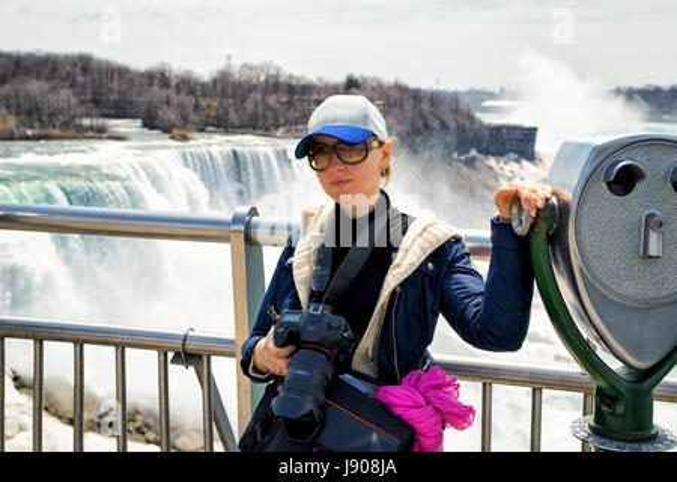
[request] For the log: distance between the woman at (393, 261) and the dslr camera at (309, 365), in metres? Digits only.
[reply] 0.303
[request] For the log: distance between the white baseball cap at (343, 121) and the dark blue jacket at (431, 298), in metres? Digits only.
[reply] 0.394
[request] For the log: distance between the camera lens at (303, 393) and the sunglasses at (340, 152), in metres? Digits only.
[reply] 0.502
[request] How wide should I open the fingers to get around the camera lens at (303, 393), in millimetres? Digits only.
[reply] 80
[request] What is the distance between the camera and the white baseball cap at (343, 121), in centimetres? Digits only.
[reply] 228.7
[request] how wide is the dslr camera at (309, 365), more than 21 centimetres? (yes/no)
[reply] no
